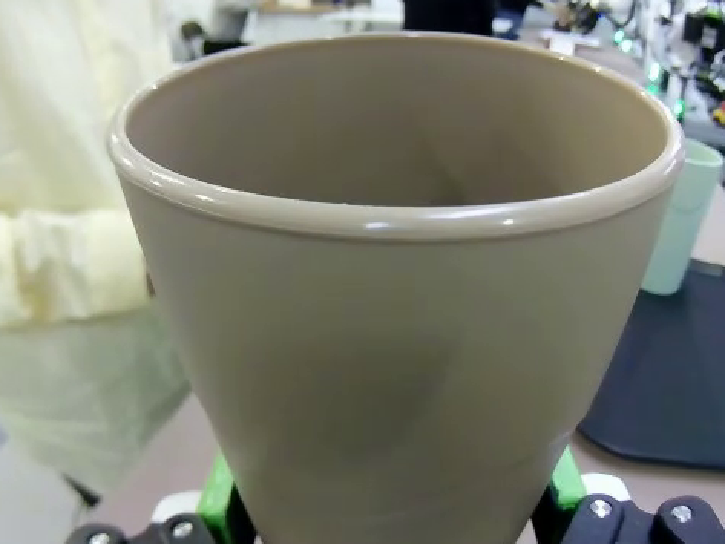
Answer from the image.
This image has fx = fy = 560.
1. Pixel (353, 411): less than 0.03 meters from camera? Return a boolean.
False
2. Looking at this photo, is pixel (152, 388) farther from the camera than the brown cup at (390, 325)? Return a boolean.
True
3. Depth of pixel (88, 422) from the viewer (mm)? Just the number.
615
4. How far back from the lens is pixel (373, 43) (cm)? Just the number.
11
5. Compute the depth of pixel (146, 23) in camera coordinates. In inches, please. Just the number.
24
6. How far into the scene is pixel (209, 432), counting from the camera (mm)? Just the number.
406
